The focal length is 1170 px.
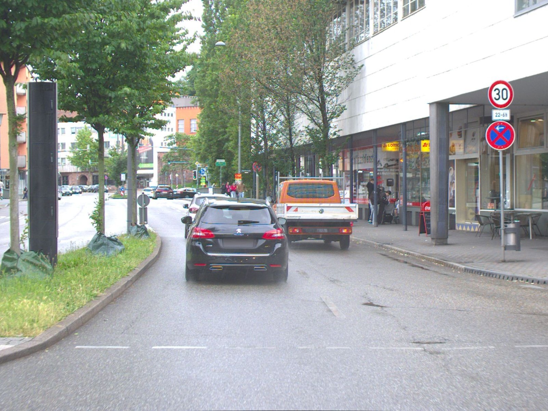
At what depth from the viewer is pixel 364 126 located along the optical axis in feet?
159

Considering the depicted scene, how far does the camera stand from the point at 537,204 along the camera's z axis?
1431 inches

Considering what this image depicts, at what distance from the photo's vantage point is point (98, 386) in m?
9.39

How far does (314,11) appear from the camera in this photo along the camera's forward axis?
4671cm

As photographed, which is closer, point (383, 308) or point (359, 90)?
point (383, 308)

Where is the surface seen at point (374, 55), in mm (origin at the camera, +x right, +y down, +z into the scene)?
(4007, -5912, 46623)

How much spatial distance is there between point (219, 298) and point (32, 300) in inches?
167

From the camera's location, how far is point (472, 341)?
41.0ft

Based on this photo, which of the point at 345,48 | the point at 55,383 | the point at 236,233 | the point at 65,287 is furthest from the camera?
the point at 345,48

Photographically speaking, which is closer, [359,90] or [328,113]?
[359,90]

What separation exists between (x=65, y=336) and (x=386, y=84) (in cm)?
3377

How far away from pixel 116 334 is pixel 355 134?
37530 mm

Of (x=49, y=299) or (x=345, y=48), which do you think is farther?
(x=345, y=48)

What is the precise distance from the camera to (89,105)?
23948 mm

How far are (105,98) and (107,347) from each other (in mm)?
13288

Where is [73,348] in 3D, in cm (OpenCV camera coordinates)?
(-201, 142, 1181)

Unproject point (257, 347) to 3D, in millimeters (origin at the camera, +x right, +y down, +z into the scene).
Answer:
(-170, 1461, 12200)

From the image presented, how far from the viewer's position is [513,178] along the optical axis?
41.5 meters

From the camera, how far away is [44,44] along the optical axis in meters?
16.8

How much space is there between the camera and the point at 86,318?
13.7 meters

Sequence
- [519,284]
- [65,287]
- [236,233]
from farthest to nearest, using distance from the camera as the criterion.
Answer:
[519,284]
[236,233]
[65,287]

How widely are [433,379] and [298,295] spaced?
885 centimetres

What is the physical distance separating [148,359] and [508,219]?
23580mm
